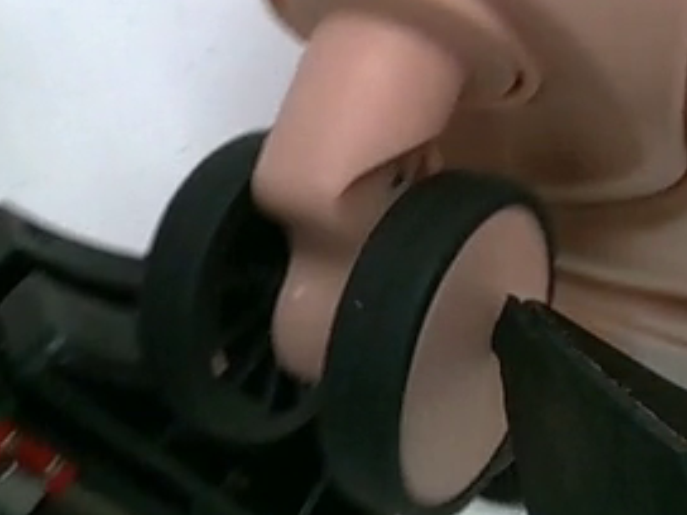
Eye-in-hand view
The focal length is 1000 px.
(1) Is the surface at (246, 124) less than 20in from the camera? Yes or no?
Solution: yes
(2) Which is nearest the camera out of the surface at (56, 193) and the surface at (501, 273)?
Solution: the surface at (501, 273)
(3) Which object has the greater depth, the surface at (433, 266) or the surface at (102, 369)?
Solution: the surface at (102, 369)
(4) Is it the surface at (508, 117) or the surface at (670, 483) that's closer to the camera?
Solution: the surface at (670, 483)
